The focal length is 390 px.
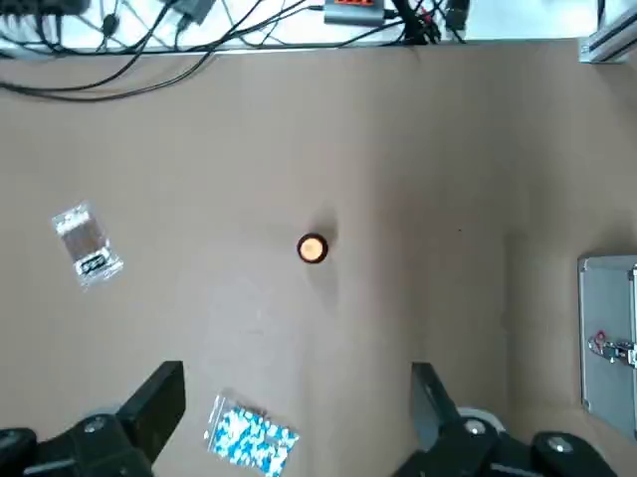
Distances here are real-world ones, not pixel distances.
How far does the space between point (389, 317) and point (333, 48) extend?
0.442m

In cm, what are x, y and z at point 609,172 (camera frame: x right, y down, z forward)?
(46.1, -11.4, 61.0)

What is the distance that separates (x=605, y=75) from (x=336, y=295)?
21.79 inches

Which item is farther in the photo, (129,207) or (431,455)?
(129,207)

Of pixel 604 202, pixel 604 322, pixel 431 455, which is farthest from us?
pixel 604 202

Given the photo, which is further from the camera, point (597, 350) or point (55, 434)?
point (55, 434)

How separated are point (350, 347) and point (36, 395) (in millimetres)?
524

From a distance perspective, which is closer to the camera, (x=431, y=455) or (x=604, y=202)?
(x=431, y=455)

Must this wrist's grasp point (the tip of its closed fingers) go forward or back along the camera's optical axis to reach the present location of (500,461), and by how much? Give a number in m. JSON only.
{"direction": "back", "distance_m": 0.068}

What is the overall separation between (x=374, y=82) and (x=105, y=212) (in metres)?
0.484

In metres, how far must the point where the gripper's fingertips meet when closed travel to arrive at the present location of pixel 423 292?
0.494

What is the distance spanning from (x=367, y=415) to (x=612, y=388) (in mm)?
353

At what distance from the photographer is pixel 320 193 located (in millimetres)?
619

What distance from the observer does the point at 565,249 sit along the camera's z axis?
0.613 metres

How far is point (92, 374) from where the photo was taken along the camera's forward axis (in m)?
0.630

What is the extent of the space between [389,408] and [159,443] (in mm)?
565

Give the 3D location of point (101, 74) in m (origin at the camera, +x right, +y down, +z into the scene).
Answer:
(-0.356, -0.277, 0.622)

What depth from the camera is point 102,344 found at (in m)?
0.629

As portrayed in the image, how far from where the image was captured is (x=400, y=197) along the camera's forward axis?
2.022ft

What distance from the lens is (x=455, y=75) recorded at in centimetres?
61.3

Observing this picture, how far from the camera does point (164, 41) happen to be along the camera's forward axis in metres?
0.621

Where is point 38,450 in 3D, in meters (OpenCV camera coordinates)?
(-0.070, 0.051, 0.095)

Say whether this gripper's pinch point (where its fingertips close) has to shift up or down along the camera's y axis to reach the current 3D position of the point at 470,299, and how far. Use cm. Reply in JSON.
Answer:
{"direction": "down", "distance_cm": 3.9}

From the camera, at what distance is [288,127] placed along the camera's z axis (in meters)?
0.618

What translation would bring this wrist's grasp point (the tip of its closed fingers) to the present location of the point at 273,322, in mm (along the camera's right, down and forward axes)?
(-67, 76, 467)

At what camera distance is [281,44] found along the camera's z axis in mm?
620

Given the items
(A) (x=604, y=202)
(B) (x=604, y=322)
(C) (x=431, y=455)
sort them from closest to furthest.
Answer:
(C) (x=431, y=455), (B) (x=604, y=322), (A) (x=604, y=202)
